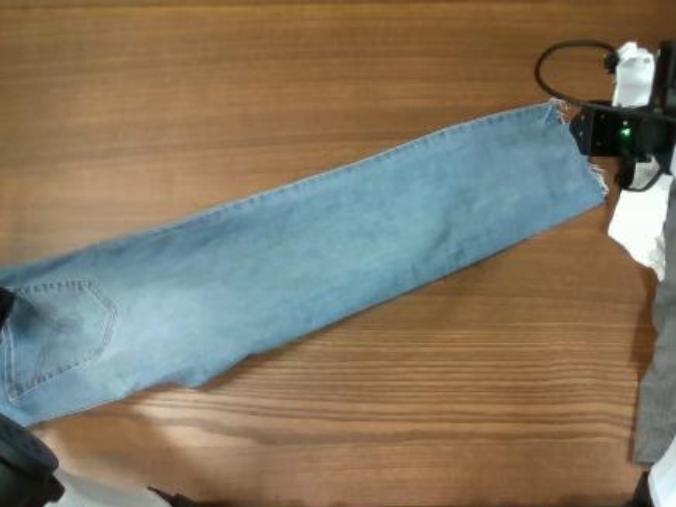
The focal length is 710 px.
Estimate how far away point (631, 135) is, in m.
0.82
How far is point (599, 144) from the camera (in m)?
0.86
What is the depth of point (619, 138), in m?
0.85
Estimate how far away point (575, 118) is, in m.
0.94
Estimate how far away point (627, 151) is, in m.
0.85
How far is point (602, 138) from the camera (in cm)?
86.4
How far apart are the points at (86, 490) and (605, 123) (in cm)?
68.4
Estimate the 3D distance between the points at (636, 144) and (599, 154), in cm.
5.3
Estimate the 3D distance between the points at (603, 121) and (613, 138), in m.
0.02
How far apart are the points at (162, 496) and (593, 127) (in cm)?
63.5
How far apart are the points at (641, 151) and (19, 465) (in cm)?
69.7
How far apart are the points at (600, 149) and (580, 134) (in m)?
0.07
